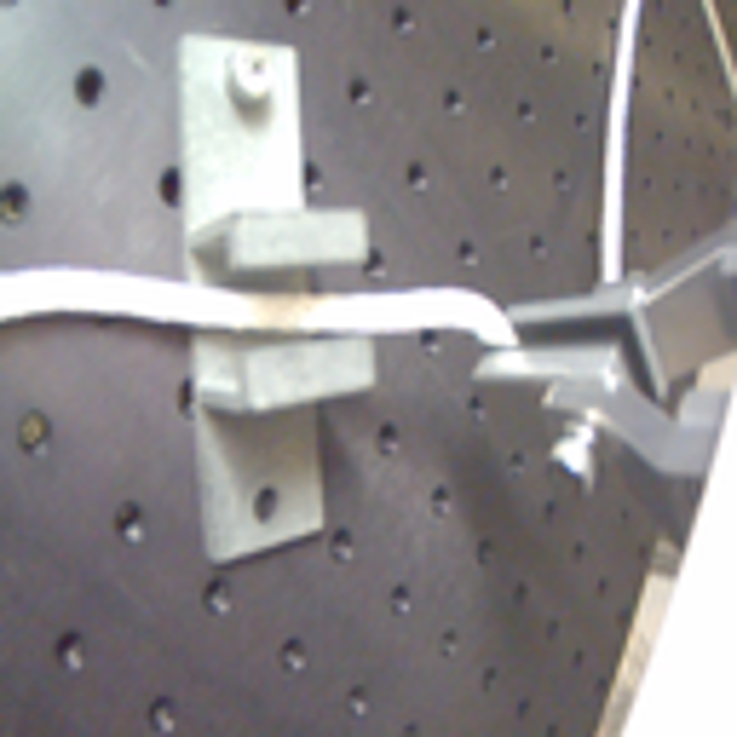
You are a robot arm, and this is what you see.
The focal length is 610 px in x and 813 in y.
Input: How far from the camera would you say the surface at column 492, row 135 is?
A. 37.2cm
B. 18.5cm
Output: B.
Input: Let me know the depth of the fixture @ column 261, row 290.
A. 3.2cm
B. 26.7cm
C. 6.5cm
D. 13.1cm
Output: D.
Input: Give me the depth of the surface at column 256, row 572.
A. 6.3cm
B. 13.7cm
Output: B.
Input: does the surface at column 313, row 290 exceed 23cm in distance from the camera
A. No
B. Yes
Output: A.
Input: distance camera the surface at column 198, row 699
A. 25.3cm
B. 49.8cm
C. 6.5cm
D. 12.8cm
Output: D.
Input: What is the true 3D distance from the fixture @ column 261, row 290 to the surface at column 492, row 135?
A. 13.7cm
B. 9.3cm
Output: B.
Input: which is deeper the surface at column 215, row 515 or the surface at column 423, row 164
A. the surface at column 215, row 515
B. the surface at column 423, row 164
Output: B.
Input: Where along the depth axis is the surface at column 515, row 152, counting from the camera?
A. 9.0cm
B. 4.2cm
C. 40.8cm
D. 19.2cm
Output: D.
